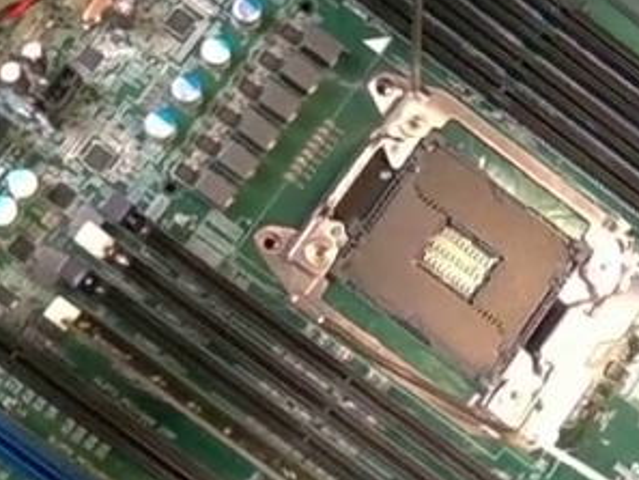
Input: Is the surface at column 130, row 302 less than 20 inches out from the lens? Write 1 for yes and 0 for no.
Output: 1
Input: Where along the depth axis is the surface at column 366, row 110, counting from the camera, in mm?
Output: 251 millimetres, roughly.
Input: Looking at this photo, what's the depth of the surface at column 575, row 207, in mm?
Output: It's 258 millimetres away.
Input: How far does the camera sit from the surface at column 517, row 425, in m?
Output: Close to 0.248 metres.
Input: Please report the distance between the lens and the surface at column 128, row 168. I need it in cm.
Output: 23.9 centimetres, roughly.
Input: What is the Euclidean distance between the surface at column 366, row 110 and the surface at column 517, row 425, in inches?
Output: They're about 3.9 inches apart.
